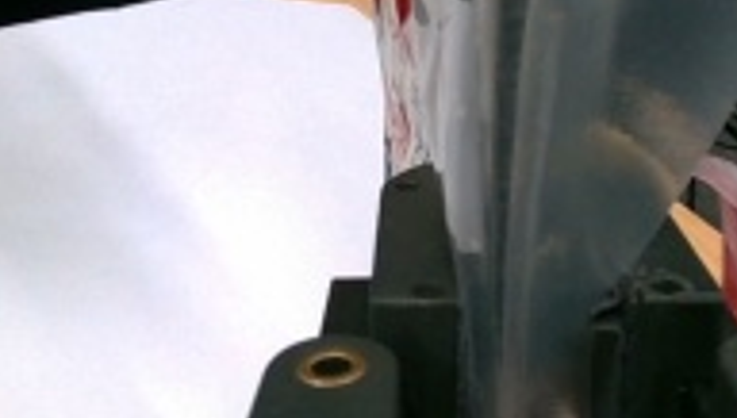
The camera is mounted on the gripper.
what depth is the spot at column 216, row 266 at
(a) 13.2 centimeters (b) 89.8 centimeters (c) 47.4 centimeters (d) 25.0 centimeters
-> (c)
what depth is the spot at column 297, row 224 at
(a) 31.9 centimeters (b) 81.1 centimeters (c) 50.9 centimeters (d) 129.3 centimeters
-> (c)
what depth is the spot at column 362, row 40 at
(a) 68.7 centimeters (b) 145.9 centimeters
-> (a)
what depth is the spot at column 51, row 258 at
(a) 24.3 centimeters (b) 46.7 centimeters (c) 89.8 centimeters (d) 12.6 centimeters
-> (b)
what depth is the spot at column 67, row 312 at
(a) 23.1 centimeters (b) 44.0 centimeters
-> (b)
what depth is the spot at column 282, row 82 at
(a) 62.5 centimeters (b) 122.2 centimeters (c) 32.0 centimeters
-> (a)
